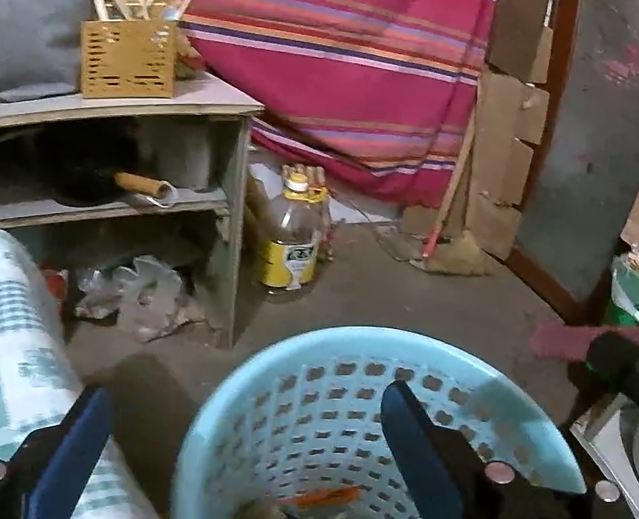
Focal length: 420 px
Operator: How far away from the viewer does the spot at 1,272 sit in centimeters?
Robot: approx. 27.7 centimetres
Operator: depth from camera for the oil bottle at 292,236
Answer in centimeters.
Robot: approx. 105.0 centimetres
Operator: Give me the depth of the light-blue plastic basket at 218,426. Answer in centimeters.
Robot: approx. 19.5 centimetres
